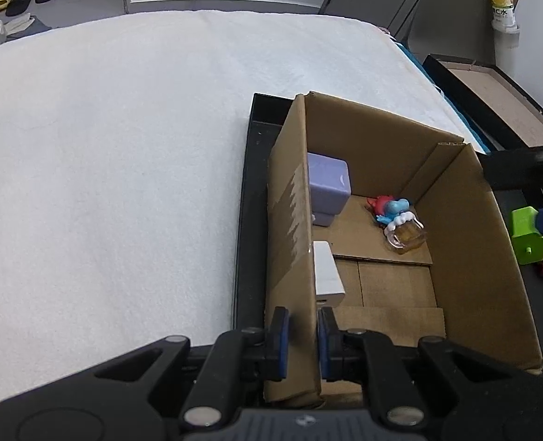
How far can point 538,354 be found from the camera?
0.162 m

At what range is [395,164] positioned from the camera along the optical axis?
0.284m

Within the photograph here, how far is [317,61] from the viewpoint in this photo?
44.8 centimetres

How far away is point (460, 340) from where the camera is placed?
0.233 metres

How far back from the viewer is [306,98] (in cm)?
23.8

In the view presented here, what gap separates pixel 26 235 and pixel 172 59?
0.860ft

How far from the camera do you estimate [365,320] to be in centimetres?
24.5

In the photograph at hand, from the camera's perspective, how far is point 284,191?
22.6 centimetres

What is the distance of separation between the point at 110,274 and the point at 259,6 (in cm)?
154.0

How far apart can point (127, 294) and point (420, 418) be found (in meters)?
0.214

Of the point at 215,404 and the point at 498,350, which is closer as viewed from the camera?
the point at 215,404

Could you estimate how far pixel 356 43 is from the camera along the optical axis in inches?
20.10

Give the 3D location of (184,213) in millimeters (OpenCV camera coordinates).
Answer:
(-70, -6, 273)

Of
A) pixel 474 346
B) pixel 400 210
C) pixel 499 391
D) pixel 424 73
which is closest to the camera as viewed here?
pixel 499 391

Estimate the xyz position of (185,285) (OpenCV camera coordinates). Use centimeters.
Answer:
(-6.2, 4.6, 24.1)

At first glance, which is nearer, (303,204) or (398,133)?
(303,204)

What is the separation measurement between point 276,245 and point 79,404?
17.3 cm

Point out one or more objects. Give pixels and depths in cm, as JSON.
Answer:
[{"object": "white charger", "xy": [327, 269], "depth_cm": 23.8}, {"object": "lilac cube", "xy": [328, 189], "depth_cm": 25.3}, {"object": "dark open case", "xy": [494, 90], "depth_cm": 70.7}, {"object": "green block", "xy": [527, 236], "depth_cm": 31.6}, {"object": "open cardboard box", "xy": [471, 248], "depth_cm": 24.2}]
